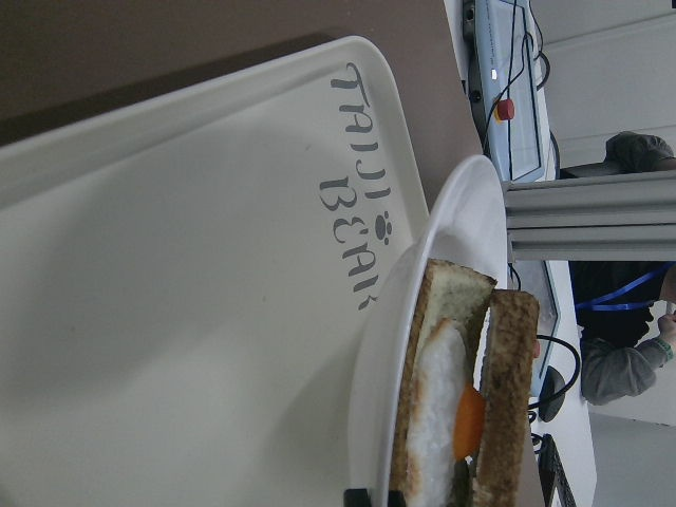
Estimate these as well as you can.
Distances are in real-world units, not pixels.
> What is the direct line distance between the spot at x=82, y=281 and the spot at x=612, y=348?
about 137.0 centimetres
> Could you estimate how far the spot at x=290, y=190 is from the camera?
about 23.1 centimetres
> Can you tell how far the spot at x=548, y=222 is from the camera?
about 39.6 centimetres
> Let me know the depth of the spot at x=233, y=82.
about 19.4 centimetres
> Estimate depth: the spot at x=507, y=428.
about 17.7 centimetres
